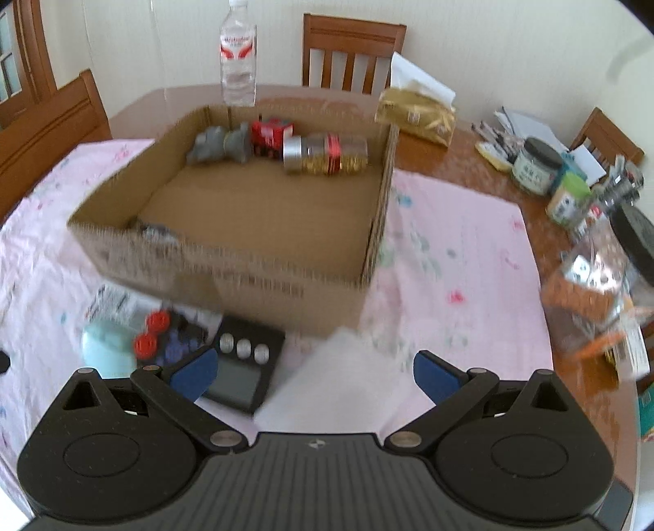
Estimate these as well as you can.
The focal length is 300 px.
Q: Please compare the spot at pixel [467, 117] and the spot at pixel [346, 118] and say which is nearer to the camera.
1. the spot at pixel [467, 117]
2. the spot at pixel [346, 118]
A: 2.
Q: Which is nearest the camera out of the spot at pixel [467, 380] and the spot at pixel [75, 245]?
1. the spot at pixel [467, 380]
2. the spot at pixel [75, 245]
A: 1.
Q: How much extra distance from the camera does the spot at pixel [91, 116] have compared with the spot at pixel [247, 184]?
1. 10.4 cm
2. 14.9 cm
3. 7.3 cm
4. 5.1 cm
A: 2.
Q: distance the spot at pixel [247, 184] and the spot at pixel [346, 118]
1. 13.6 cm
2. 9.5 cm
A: 1.
